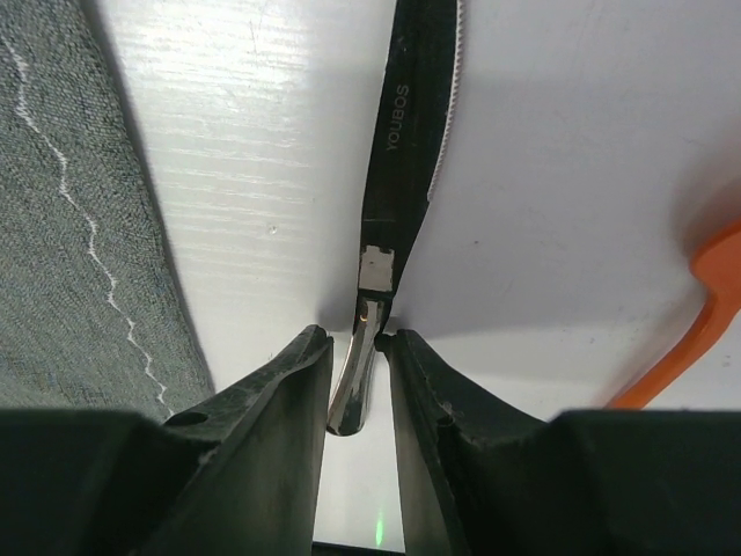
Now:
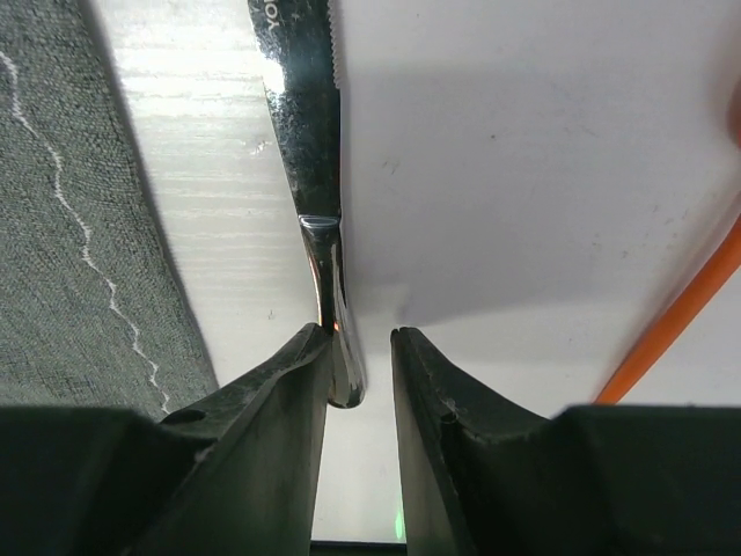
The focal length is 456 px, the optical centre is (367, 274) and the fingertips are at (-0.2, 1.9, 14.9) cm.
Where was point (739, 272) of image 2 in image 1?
[697, 364]
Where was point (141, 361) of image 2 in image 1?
[151, 383]
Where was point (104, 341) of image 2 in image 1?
[120, 363]
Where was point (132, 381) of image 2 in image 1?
[141, 397]
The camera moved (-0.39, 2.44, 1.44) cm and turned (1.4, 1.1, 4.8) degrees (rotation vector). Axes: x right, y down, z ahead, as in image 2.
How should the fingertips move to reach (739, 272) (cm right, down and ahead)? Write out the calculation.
Same point in image 1: (697, 364)
Lens distortion: small
With the camera's turn undone = (697, 364) rotated by (-1.4, -1.1, -4.8) degrees = (692, 347)
Disparity in y = 347 − 272 = 75 px
Pixels from centre = 347 − 274 = 73 px
Depth = (focal length × move down − pixels from centre × move ahead) ÷ disparity = (456 × 2.44 − 73 × 1.44) ÷ 75 = (1112.64 − 105.12) ÷ 75 = 1007.52 ÷ 75 = 13.4 cm
Right of the camera ≈ 11.1 cm
Down from the camera ≈ -0.1 cm
From the fingertips = (right, down, depth) − fingertips = (11.1, -0.1, 13.4) − (-0.2, 1.9, 14.9) = (11.3, -2.0, -1.5) cm
Is that point where the fingertips would close? no
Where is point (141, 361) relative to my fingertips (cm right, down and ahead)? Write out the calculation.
Same point in image 1: (151, 383)
Lens distortion: small
With the camera's turn undone = (151, 383) rotated by (-1.4, -1.1, -4.8) degrees = (149, 414)
Disparity in y = 414 − 361 = 53 px
Pixels from centre = 414 − 274 = 140 px
Depth = (focal length × move down − pixels from centre × move ahead) ÷ disparity = (456 × 2.44 − 140 × 1.44) ÷ 53 = (1112.64 − 201.6) ÷ 53 = 911.04 ÷ 53 = 17.2 cm
Right of the camera = (x − centre x) × depth ÷ focal length = (141 − 367) × 17.2 ÷ 456 = -8.5 cm
Down from the camera = (y − centre y) × depth ÷ focal length = (361 − 274) × 17.2 ÷ 456 = 3.3 cm
From the fingertips = (right, down, depth) − fingertips = (-8.5, 3.3, 17.2) − (-0.2, 1.9, 14.9) = (-8.3, 1.4, 2.3) cm
Is that point where the fingertips would close? no
